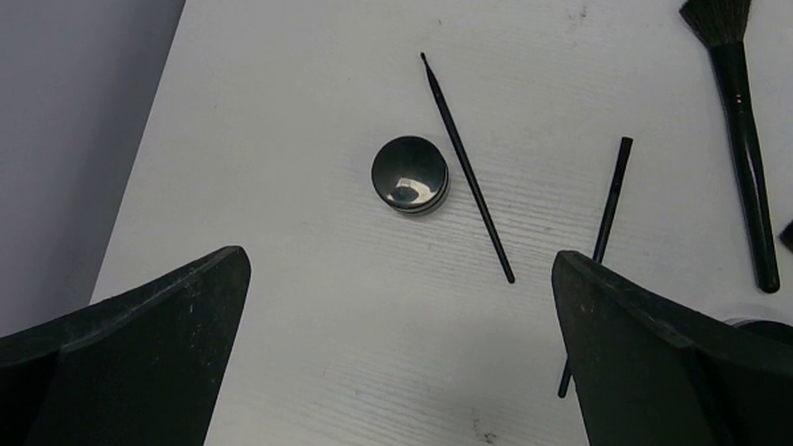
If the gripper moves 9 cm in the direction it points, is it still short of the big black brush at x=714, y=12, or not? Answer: yes
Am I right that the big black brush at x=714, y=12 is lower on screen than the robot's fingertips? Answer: no
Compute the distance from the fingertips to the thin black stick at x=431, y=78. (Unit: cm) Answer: 22.1 cm
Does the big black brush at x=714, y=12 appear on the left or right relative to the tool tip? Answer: right
